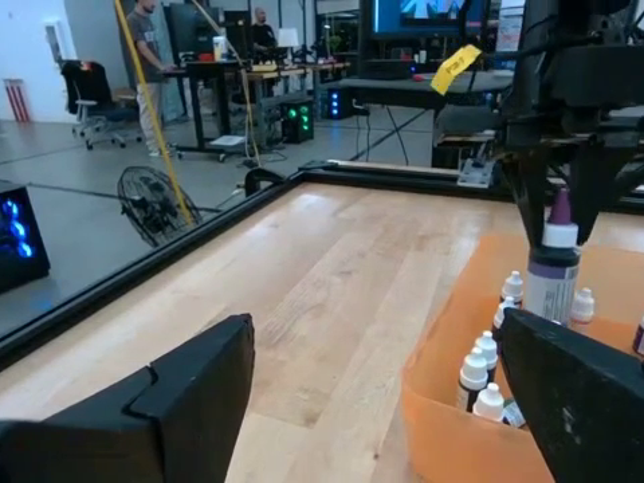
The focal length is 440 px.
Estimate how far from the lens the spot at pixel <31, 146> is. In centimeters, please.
439.3 centimeters
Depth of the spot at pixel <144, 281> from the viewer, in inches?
19.1 inches
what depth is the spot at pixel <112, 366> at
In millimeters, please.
358 millimeters
